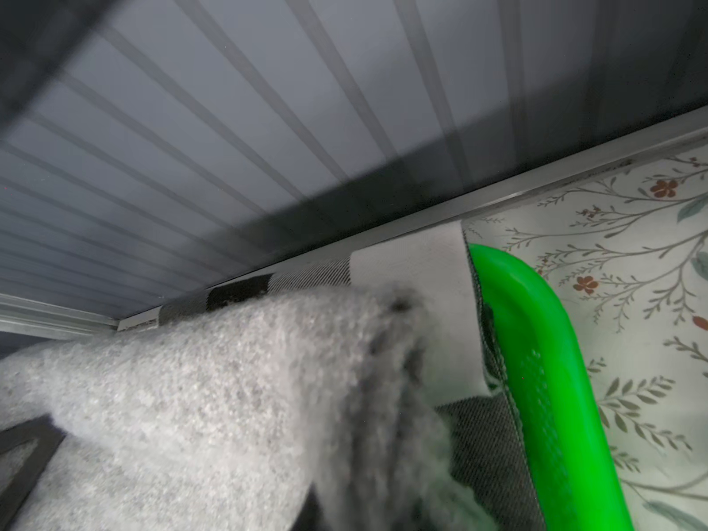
Q: Distance of the spot at pixel 607,348 relative to the spot at pixel 118,355 (inches)? Roughly is fine.
A: About 12 inches.
Q: please estimate depth for the spot at pixel 565,177
In inches, please. Roughly is fine.
A: About 11 inches.
Q: For the spot at pixel 613,355 and the spot at pixel 632,158, whose distance to the camera is larger?
A: The spot at pixel 632,158.
Q: Looking at this photo, what's the depth of the spot at pixel 659,119 (inches)? Roughly is fine.
A: About 9 inches.
Q: With the spot at pixel 303,506 as zero, what's the depth of the spot at pixel 118,355 (inches)? Roughly is fine.
A: About 4 inches.
Q: Find the distance between the spot at pixel 607,348 and the camera. In inches, please. Roughly is fine.
A: About 8 inches.
Q: distance from the spot at pixel 659,119 to the spot at pixel 613,355 (inches)? Roughly is fine.
A: About 7 inches.
